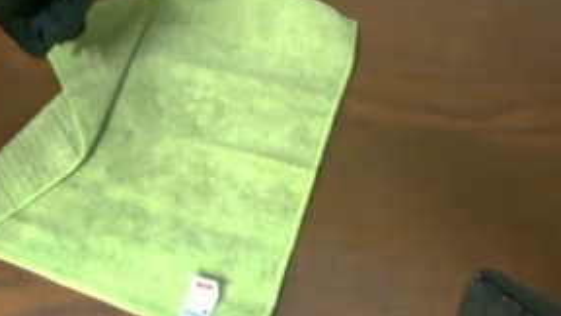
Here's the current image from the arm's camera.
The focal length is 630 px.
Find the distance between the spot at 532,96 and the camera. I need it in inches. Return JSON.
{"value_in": 20.8}
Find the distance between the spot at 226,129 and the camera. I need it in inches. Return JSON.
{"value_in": 20.1}
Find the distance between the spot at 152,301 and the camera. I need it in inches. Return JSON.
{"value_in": 17.6}
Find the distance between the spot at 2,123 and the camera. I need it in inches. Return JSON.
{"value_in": 20.4}
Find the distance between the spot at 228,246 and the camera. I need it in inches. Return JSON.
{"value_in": 18.4}
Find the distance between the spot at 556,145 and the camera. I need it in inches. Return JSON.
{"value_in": 20.0}
